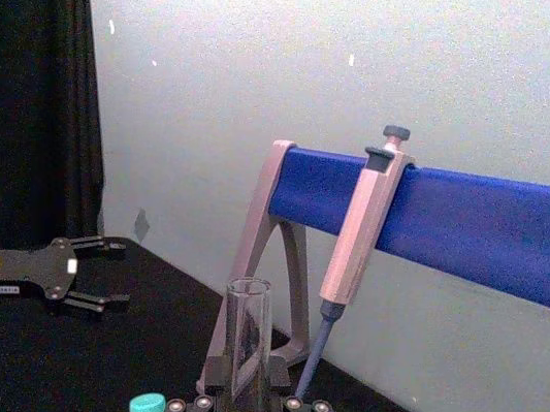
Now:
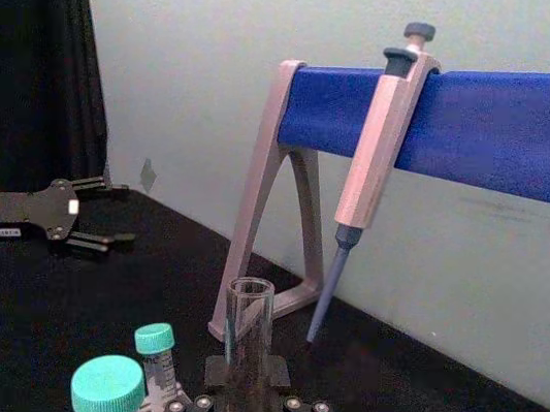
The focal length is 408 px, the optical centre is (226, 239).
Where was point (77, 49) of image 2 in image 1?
[81, 102]
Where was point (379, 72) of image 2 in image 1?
[361, 162]
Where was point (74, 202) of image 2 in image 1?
[73, 262]
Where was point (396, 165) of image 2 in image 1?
[377, 246]
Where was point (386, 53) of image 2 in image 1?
[367, 150]
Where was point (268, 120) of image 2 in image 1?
[261, 193]
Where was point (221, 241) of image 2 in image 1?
[213, 297]
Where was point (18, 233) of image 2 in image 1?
[16, 291]
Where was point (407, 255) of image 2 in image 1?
[388, 321]
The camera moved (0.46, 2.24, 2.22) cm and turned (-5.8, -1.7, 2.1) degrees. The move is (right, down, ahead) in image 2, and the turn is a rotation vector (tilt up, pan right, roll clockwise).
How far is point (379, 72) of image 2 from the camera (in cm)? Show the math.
Same point in image 1: (361, 162)
Lens distortion: small
Without the rotation = (361, 162) rotated by (5.8, 1.7, -2.1) degrees = (374, 112)
Shift in y = 112 - 72 = 40 px
Pixels from centre = 112 - 239 = -127 px
Depth = (focal length * move down - pixels from centre * move ahead) / shift = (408 * 2.24 - (-127) * 2.22) / 40 = (913.92 - (-281.94)) / 40 = 1195.86 / 40 = 29.9 cm
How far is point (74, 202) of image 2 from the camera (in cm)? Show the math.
Same point in image 1: (73, 262)
Lens distortion: small
Without the rotation = (73, 262) rotated by (5.8, 1.7, -2.1) degrees = (87, 226)
Shift in y = 226 - 202 = 24 px
Pixels from centre = 226 - 239 = -13 px
Depth = (focal length * move down - pixels from centre * move ahead) / shift = (408 * 2.24 - (-13) * 2.22) / 24 = (913.92 - (-28.86)) / 24 = 942.78 / 24 = 39.3 cm
